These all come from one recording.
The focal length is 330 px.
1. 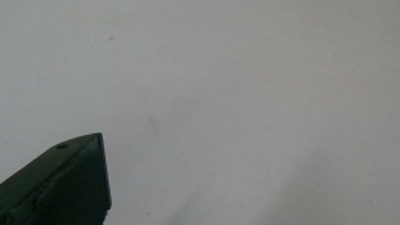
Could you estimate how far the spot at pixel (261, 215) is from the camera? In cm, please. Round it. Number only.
13
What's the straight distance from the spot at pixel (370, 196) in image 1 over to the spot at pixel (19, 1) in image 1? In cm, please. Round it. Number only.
22
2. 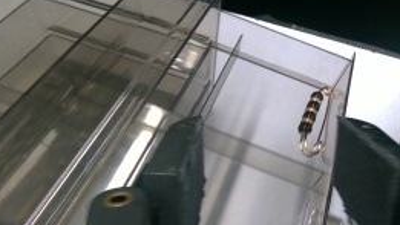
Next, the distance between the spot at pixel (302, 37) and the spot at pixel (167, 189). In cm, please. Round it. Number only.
29
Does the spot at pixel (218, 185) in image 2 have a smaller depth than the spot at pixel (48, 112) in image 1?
No.
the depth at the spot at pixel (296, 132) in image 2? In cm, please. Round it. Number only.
26
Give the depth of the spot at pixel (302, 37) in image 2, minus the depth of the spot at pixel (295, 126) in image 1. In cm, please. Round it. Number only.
17
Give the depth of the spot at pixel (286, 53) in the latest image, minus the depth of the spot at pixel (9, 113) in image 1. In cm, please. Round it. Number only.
5
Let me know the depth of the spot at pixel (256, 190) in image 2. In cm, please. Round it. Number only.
23
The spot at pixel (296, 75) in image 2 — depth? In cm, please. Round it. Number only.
22
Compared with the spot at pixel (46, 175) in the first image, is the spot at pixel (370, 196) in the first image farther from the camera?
Yes.
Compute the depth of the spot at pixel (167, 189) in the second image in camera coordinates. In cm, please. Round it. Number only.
8
